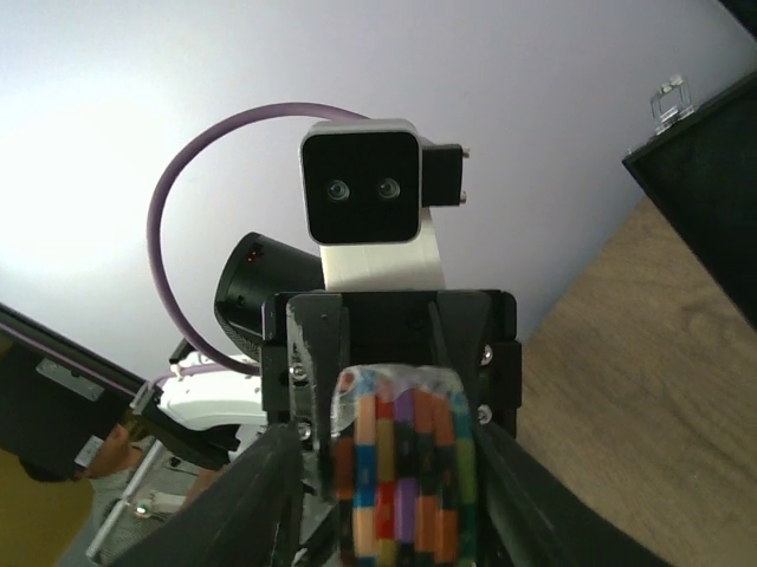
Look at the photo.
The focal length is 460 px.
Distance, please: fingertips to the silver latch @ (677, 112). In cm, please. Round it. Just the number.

34

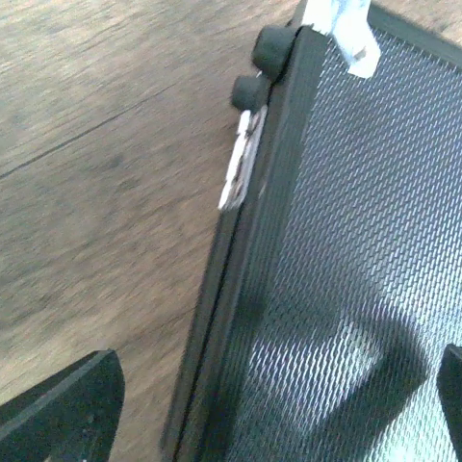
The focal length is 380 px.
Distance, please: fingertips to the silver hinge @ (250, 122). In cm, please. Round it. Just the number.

7

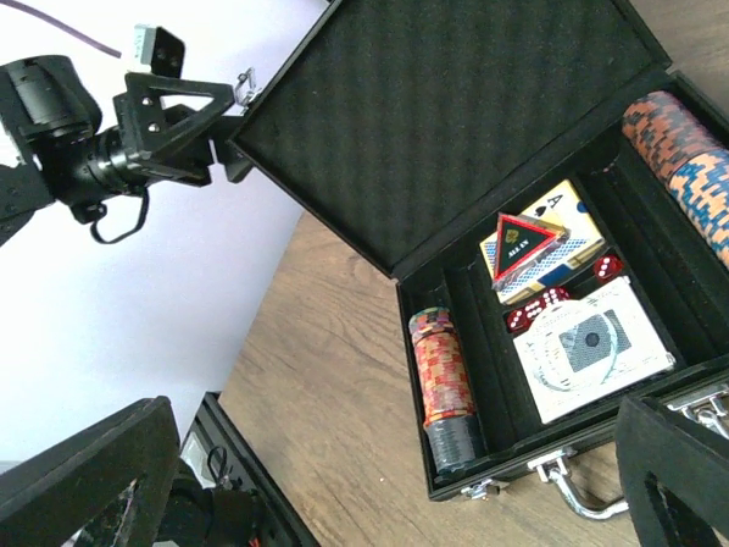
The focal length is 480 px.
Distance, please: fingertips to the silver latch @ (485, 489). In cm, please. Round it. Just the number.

26

